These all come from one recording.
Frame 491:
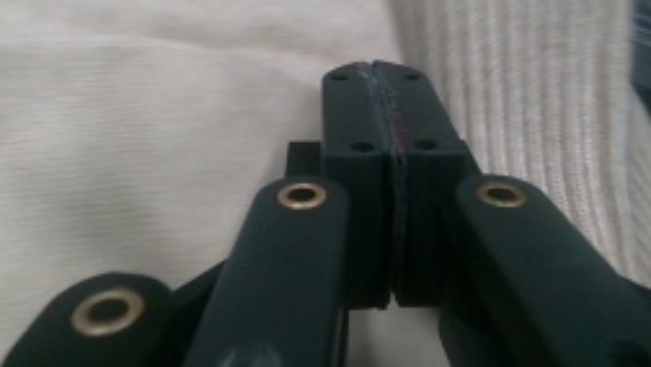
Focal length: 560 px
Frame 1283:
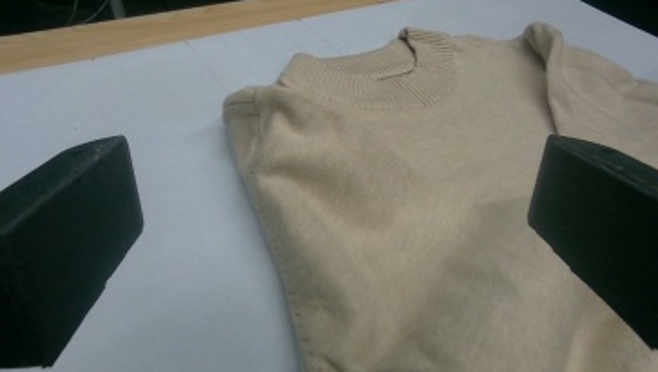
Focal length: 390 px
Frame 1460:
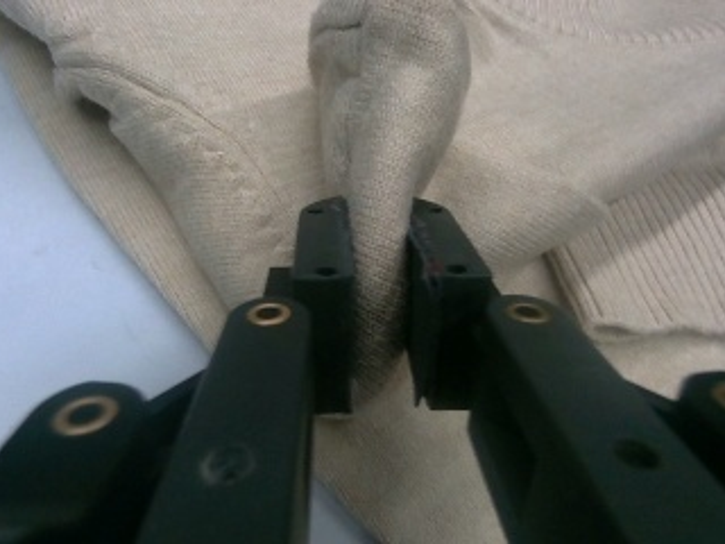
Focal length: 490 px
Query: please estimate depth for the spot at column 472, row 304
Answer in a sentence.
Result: The image puts the spot at column 472, row 304 at a depth of 81 mm.
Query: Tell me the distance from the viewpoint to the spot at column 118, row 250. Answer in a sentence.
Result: The z-distance from the camera to the spot at column 118, row 250 is 122 mm.
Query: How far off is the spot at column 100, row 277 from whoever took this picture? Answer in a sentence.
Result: The spot at column 100, row 277 has a depth from the camera of 117 mm.
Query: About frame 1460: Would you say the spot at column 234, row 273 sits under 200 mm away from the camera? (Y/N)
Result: Y.
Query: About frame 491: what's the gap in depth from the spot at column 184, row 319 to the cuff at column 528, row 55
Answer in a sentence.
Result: Compared with the spot at column 184, row 319, the cuff at column 528, row 55 is farther from the lens by 63 mm.
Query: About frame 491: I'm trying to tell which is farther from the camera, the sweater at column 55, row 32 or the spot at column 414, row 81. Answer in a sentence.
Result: From the camera's viewpoint, the farther of the sweater at column 55, row 32 and the spot at column 414, row 81 is the sweater at column 55, row 32.
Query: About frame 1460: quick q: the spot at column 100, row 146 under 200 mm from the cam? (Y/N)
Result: Y.
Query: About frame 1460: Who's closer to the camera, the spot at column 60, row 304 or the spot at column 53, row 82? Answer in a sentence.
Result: Of the two, the spot at column 60, row 304 and the spot at column 53, row 82, the one nearest the camera is the spot at column 60, row 304.
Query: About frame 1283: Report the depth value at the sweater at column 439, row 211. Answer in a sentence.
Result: The range from the camera to the sweater at column 439, row 211 is 245 mm.
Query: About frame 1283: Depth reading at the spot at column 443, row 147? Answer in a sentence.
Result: From the lens, the spot at column 443, row 147 is about 289 mm away.
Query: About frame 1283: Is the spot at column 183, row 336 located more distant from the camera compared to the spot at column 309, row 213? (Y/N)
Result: N.
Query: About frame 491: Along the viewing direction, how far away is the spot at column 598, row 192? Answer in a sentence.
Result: Seen from the camera, the spot at column 598, row 192 lies at a depth of 121 mm.
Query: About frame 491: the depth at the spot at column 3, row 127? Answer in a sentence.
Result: The camera sees the spot at column 3, row 127 at a depth of 127 mm.
